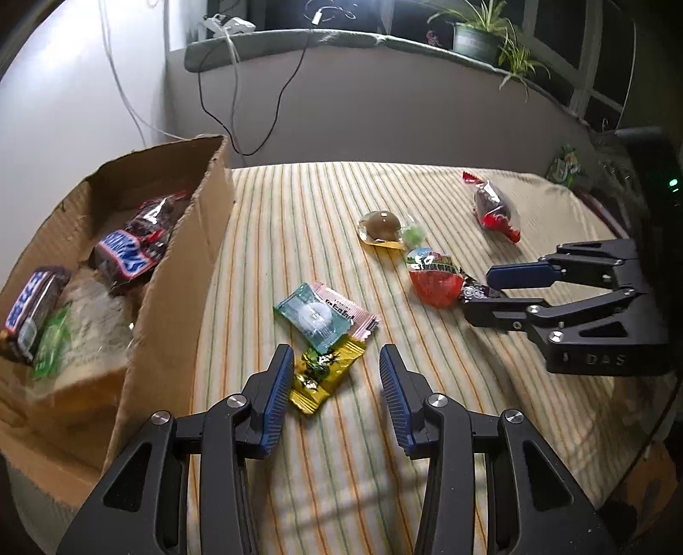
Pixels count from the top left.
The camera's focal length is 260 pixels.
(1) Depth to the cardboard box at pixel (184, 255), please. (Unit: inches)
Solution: 4.4in
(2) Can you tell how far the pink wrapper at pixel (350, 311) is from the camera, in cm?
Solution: 15.1cm
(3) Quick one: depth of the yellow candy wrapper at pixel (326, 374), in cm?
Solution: 12.1cm
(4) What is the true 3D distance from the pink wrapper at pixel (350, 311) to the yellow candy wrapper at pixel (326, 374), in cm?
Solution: 4.3cm
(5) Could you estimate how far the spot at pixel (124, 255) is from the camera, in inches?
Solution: 3.9in
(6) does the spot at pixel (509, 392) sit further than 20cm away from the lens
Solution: no
